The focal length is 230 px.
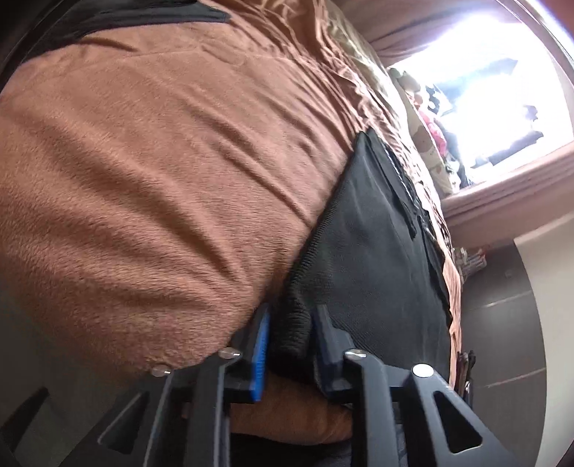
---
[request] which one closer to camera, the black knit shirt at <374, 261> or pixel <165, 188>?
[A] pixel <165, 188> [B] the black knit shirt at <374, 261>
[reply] A
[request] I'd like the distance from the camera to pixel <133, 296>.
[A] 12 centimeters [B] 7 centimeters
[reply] B
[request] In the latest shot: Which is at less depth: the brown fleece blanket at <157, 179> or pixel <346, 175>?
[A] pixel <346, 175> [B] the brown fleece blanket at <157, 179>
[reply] B
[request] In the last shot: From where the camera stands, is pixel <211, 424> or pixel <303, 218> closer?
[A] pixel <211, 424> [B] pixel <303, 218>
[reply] A
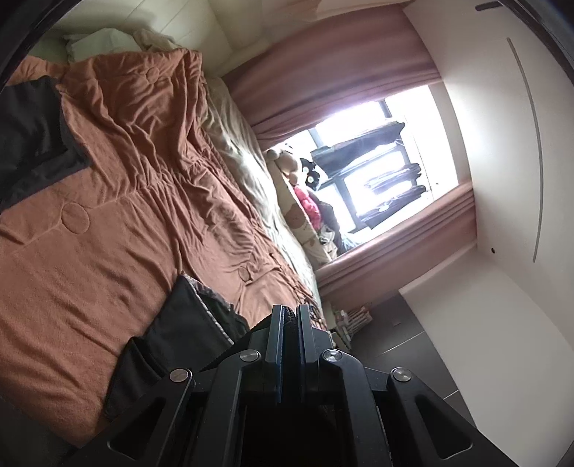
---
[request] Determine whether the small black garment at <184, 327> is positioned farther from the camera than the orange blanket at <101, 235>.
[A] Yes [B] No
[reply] A
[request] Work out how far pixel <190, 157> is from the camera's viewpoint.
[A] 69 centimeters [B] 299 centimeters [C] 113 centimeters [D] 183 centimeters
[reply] A
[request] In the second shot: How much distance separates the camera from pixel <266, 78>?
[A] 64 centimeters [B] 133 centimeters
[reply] B
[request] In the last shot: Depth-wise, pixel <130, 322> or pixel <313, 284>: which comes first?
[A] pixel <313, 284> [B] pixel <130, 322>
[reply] B
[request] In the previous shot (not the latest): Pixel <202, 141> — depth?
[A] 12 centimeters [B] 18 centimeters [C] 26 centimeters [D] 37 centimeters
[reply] A
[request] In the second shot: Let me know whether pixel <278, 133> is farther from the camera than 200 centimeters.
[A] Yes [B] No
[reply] B
